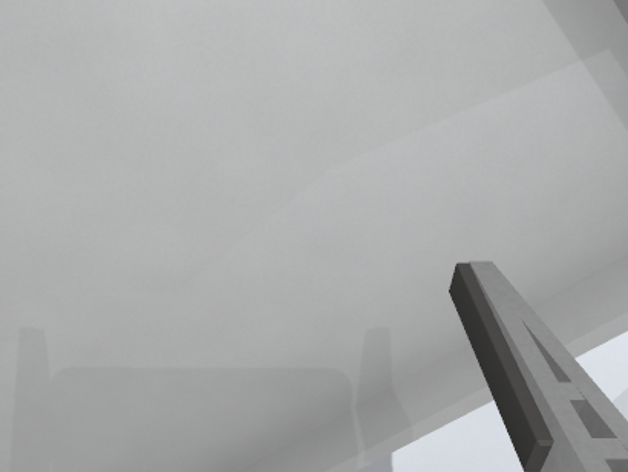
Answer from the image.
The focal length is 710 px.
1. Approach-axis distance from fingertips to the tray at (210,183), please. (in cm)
5.1 centimetres
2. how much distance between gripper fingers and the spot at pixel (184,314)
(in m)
0.077 metres
